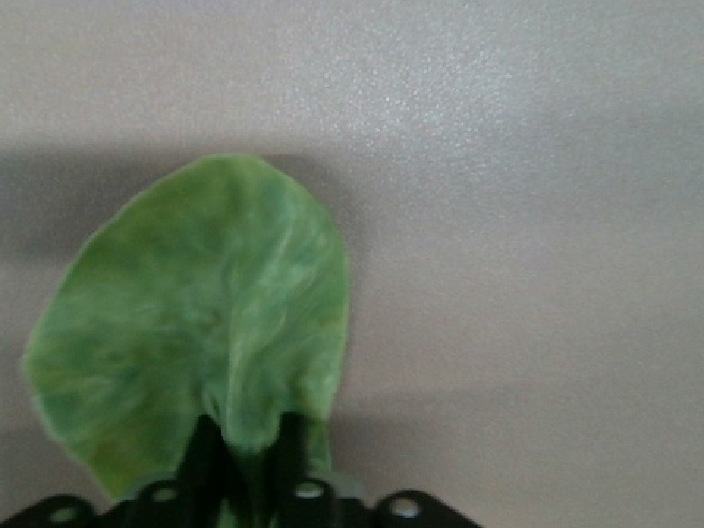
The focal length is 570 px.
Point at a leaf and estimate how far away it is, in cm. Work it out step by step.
Position in the image: (201, 302)
Edges: (66, 273), (323, 422)
Size in pixels = sqrt((323 - 66)^2 + (422 - 273)^2) = 297 px
Actual size ≈ 7.1 cm
Depth = focal length * actual size / size in pixels = 570 * 7.1 / 297 = 13.6 cm
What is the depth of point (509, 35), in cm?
13.8
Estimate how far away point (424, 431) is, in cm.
15.2
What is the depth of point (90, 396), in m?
0.14
